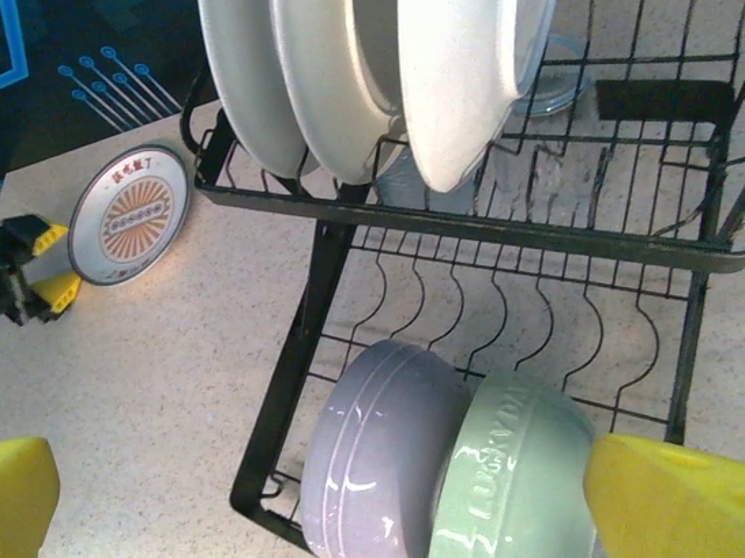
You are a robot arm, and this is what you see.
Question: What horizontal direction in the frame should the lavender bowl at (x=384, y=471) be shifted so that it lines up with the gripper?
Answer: left

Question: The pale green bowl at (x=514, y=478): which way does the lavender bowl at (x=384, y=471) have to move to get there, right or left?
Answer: right

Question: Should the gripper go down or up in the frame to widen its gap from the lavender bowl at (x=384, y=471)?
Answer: up

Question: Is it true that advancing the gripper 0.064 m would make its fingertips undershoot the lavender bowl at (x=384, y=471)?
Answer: yes

